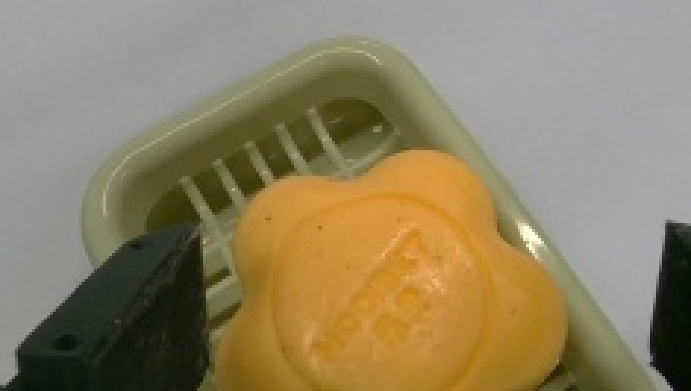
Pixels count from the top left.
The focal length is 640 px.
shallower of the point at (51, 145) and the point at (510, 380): The point at (510, 380).
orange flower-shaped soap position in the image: (395, 316)
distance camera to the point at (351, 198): 11.7 cm.
